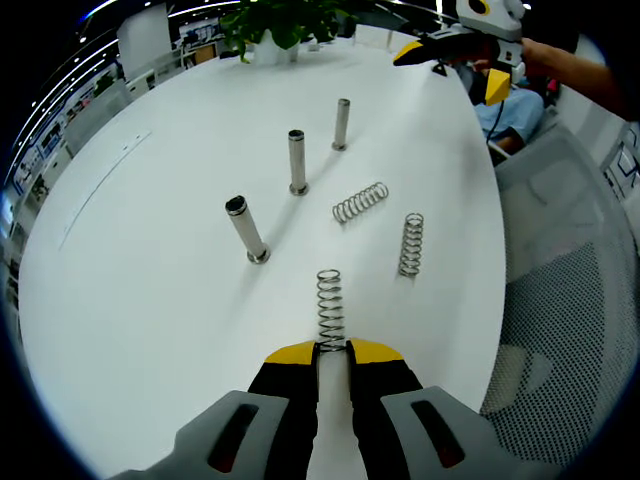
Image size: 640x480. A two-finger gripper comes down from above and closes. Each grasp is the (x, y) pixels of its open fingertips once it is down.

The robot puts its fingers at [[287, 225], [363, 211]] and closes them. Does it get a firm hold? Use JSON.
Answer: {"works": false, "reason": "misses"}

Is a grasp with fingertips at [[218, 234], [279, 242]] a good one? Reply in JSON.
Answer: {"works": true}

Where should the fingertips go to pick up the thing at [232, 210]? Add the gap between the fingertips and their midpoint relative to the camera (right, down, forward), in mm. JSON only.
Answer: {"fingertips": [[220, 237], [279, 231]], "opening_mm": 40, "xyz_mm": [-50, -5, 126]}

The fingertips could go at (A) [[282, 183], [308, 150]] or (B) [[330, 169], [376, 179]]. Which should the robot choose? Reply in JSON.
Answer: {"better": "A", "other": "misses"}

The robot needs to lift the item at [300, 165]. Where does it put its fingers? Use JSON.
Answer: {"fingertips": [[265, 161], [331, 172]]}

